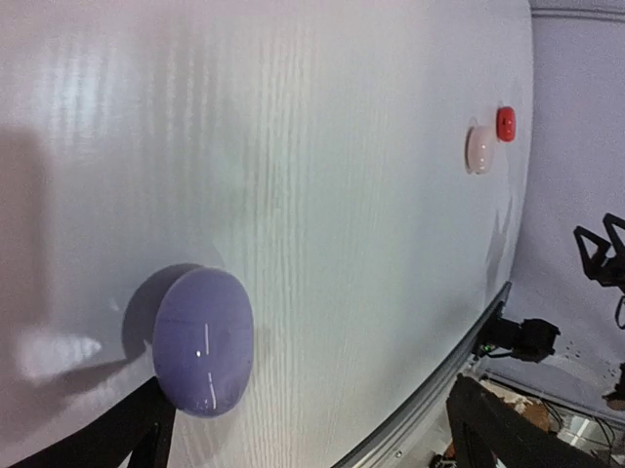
The spot at pixel column 578, row 144 is more remote from the camera than the spot at pixel column 474, row 31 by 13 inches.
The spot at pixel column 196, row 50 is more remote from the camera than the spot at pixel column 40, row 128 by 1 inch.
The spot at pixel column 345, row 227 is more remote from the camera than the spot at pixel column 171, row 351 by 4 inches.
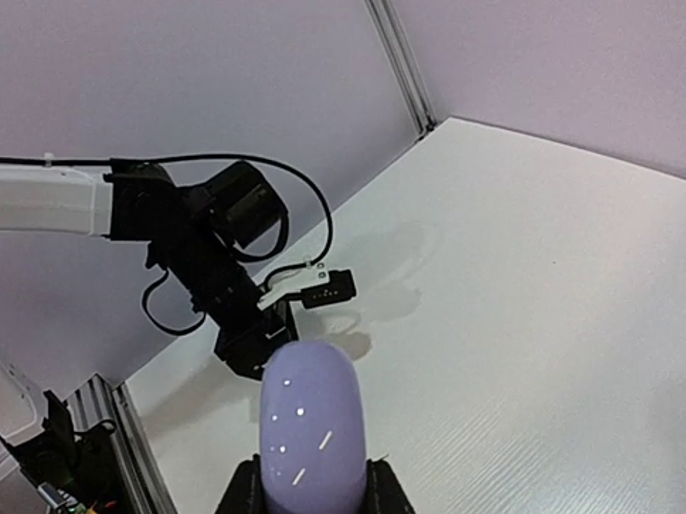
The spot at pixel column 9, row 364 is more remote from the camera than the spot at pixel column 54, row 181 by 3 inches.
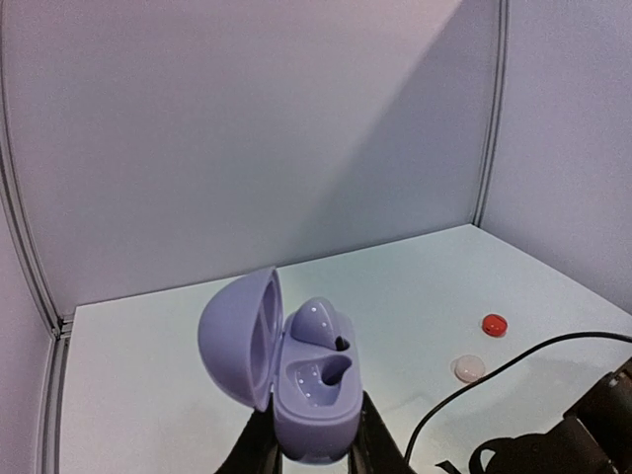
The spot at pixel column 456, row 196 is more remote from the camera than the spot at pixel column 116, row 380 by 21 inches.
